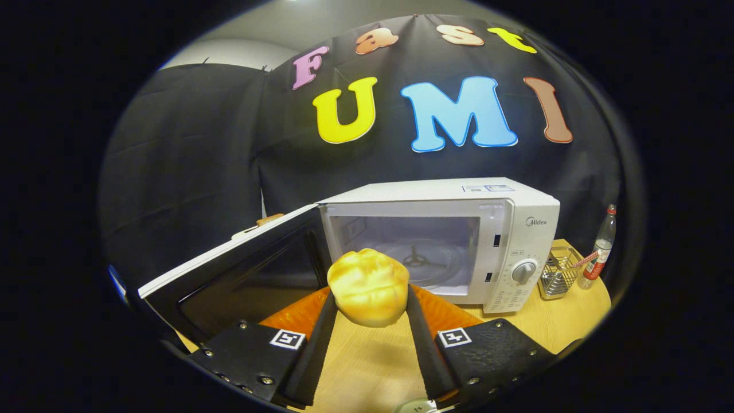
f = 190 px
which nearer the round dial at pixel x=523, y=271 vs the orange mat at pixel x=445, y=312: the orange mat
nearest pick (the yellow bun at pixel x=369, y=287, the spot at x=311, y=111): the yellow bun at pixel x=369, y=287
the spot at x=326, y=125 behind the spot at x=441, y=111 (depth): 7.9 inches
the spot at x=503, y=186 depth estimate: 11.2 inches
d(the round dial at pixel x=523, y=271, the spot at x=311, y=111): 36.7 inches
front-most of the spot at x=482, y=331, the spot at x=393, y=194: the spot at x=482, y=331
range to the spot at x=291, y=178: 32.4 inches
